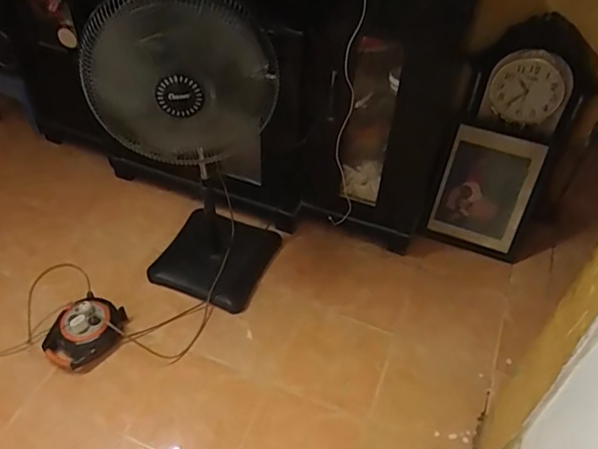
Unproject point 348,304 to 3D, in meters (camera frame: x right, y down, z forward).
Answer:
(0.162, 0.259, 1.757)

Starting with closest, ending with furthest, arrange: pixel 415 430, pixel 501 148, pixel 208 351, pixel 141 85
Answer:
pixel 141 85 → pixel 415 430 → pixel 208 351 → pixel 501 148

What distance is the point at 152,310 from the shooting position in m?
1.739

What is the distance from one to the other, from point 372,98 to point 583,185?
769 mm

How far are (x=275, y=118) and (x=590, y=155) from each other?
1.018 meters

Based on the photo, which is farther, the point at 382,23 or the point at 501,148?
the point at 501,148

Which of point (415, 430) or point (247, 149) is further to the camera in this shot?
point (247, 149)

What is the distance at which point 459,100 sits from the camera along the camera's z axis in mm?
1767

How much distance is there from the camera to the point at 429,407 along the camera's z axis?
1504 millimetres

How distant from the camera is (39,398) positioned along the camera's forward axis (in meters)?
1.507

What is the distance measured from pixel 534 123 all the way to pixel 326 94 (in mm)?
710

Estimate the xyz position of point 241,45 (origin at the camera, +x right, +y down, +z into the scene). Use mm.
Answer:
(-143, -445, 1340)

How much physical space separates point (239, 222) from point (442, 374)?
32.81 inches

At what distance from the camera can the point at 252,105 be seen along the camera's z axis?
153.1 centimetres

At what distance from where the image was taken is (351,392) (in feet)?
4.986

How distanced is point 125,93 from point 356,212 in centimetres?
85.5

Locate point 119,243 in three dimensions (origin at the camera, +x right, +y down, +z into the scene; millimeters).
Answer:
(-619, 64, 1864)

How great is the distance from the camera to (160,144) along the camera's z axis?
1538 millimetres

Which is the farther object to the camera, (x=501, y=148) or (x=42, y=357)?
(x=501, y=148)

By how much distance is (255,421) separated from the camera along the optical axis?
4.814ft

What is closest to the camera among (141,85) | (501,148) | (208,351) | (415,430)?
(141,85)

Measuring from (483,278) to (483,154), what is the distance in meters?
0.416

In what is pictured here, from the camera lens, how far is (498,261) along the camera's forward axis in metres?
1.887
